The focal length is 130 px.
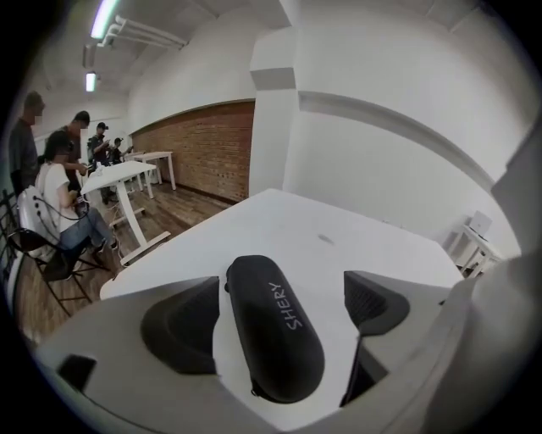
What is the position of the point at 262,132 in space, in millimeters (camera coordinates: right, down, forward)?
(-114, -756, 1039)

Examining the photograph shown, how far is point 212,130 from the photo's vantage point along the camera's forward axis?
52.63 inches

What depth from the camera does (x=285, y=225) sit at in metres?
0.333

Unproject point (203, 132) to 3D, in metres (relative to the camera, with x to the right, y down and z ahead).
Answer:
(-0.941, -1.104, 1.392)

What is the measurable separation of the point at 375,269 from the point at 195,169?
220.7 centimetres

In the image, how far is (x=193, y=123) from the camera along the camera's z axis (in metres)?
1.378

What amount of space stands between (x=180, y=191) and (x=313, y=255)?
236.4cm

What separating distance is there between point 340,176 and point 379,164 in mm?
385

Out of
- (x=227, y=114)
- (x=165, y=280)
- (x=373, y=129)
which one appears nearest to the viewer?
(x=165, y=280)

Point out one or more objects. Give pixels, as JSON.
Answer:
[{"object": "black glasses case", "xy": [273, 335]}]

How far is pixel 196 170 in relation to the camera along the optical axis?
1.699 metres

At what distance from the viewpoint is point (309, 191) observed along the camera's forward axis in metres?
1.279

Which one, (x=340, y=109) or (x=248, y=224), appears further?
(x=340, y=109)

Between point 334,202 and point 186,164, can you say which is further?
point 186,164

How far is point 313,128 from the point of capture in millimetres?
1006

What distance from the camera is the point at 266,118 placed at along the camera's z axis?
38.15 inches

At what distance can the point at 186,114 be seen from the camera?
134.6 centimetres

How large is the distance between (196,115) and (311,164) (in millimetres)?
1663
